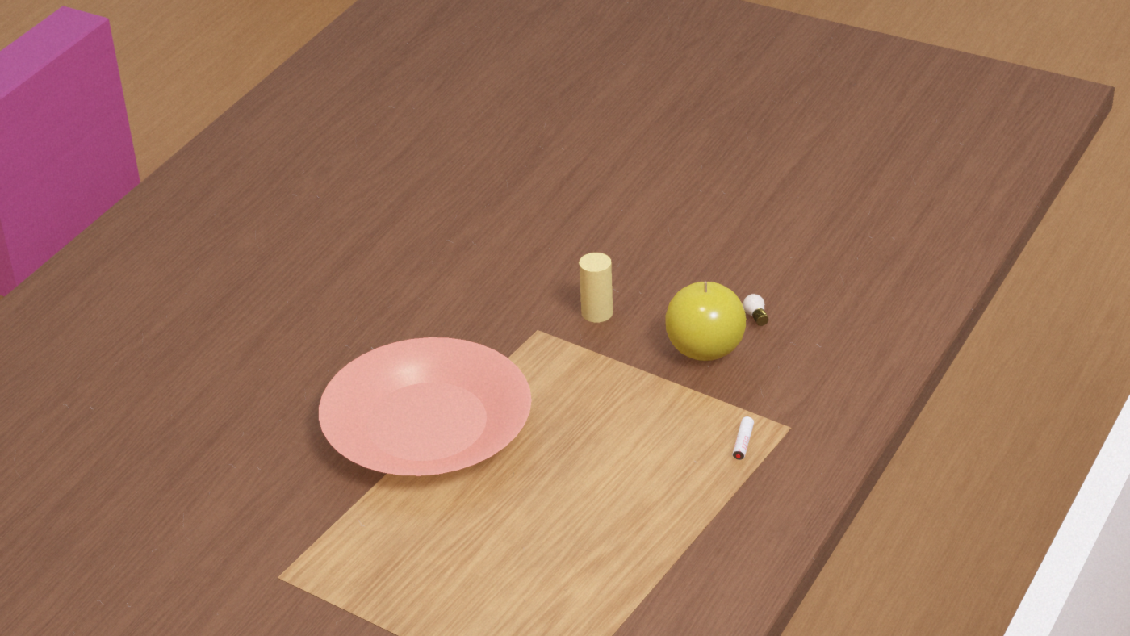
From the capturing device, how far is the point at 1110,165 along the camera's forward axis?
365.6 centimetres

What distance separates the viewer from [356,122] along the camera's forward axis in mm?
2237

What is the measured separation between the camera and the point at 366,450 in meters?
1.82

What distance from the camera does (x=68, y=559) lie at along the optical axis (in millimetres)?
1745

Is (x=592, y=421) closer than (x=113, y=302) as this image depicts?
Yes

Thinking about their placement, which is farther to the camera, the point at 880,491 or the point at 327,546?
the point at 880,491

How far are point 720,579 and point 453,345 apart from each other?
353 millimetres

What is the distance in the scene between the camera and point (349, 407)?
1861mm

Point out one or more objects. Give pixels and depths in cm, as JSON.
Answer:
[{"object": "battery", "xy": [742, 438], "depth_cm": 181.1}, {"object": "plate", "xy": [424, 406], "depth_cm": 187.0}]

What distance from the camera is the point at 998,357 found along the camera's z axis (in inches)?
128.76

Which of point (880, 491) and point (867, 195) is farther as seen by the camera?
point (880, 491)

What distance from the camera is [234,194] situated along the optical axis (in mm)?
2143

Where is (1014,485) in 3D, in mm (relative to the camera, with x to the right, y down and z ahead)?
(629, 235, 3049)

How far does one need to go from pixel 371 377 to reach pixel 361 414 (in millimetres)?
43

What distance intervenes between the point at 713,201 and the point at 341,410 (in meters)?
0.46

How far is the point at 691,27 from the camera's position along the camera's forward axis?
2.36 metres

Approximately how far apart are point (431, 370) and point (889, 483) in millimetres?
1310

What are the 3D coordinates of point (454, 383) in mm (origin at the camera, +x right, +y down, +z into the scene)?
(-96, 57, 1891)
